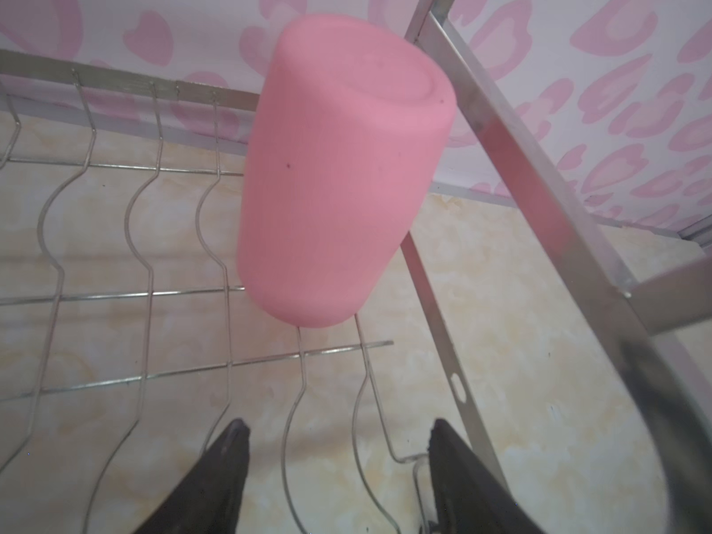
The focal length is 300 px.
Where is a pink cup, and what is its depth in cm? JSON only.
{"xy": [355, 112], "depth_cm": 8.1}
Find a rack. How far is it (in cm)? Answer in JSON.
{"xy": [631, 312], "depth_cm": 7.8}
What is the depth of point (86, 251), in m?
0.190
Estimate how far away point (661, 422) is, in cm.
7.3
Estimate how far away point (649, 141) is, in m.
0.355
